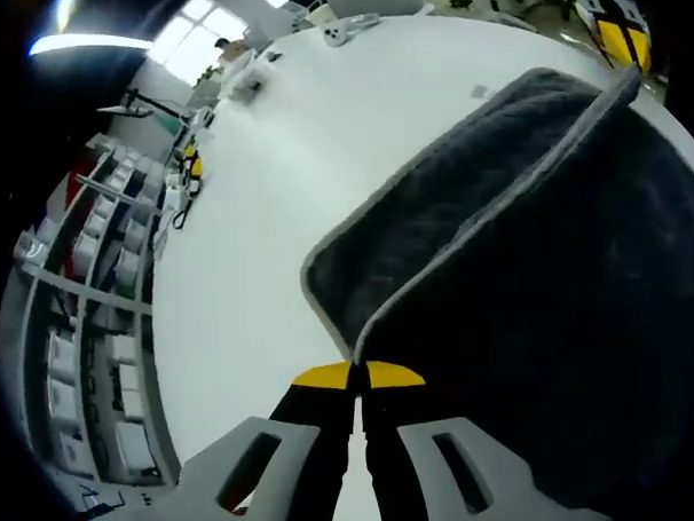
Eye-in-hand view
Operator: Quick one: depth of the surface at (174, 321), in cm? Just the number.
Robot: 48.5
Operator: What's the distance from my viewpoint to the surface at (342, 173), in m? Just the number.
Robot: 0.247
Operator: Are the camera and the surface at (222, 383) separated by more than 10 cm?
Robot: Yes.
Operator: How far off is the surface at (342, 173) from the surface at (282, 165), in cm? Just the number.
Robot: 13.0
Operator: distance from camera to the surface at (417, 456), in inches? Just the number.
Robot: 1.8
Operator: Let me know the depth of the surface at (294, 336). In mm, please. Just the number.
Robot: 228
